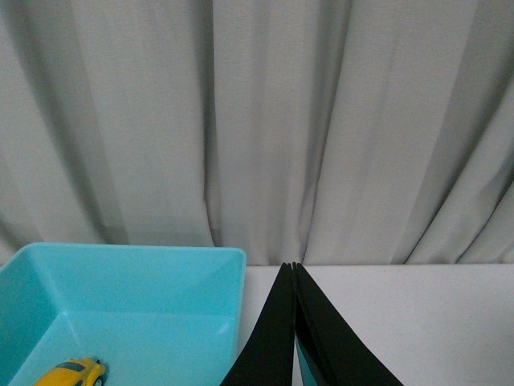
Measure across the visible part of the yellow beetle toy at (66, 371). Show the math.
Physical size ≈ 5.5 cm
Endpoints: (46, 371), (105, 371)
Apparent size = 105 − 46 = 59 px
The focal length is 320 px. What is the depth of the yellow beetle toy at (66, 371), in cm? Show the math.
Depth = focal length × physical size ÷ apparent size = 320 × 5.5 ÷ 59 = 29.8 cm
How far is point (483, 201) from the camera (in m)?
0.406
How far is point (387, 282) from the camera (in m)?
0.447
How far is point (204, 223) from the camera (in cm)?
40.9
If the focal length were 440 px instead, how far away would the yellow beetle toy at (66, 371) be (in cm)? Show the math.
Depth = focal length × physical size ÷ apparent size = 440 × 5.5 ÷ 59 = 41.0 cm
